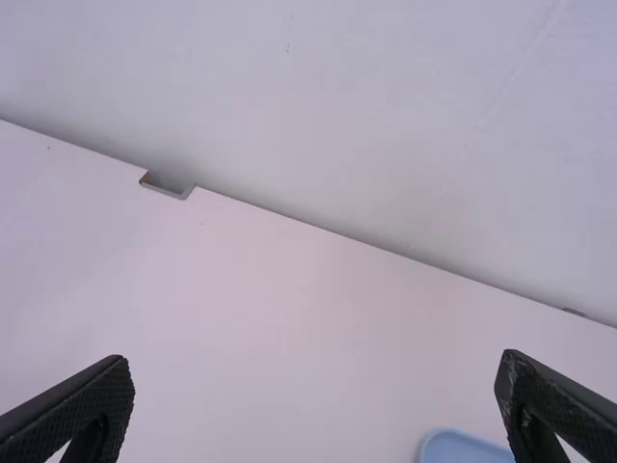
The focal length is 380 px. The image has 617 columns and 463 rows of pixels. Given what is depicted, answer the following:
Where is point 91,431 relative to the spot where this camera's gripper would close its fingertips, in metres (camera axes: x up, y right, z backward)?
(-0.008, -0.049, 0.013)

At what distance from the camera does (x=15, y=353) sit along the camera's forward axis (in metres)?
0.319

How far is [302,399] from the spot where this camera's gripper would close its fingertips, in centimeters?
28.1

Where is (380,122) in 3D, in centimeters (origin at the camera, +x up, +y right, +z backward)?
(12.0, 7.5, -40.1)

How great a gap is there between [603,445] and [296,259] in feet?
1.318

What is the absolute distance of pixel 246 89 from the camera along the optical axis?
1.354 feet

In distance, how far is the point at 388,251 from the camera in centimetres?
52.5

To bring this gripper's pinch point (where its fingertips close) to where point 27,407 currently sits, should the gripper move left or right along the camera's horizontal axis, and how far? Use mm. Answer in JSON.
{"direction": "left", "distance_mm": 51}

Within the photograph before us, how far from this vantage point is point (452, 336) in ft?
1.432

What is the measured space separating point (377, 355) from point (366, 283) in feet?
0.301

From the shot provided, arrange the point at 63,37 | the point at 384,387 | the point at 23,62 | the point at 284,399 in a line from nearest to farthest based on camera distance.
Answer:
the point at 284,399
the point at 384,387
the point at 63,37
the point at 23,62

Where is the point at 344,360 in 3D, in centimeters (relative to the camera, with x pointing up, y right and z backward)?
(-12.7, 3.6, -38.6)

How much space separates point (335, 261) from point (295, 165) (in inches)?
5.08

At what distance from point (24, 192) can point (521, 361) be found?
51.5 centimetres

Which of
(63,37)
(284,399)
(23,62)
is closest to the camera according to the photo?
(284,399)

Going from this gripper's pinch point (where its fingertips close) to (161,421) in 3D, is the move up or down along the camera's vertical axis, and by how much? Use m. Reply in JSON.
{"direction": "down", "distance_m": 0.119}

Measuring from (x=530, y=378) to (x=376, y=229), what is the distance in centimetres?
42.8

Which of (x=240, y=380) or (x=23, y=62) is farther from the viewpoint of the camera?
(x=23, y=62)

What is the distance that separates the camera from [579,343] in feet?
1.556

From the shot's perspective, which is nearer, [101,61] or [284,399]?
[284,399]

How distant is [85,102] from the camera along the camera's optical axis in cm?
47.6

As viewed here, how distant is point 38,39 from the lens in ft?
1.413

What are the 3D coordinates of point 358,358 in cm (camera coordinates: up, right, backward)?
(-12.7, 5.0, -39.1)

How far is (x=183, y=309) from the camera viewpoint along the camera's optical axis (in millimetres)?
382

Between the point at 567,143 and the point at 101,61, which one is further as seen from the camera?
the point at 101,61

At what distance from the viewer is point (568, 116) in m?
0.351

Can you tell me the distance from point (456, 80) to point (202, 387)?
1.201 ft
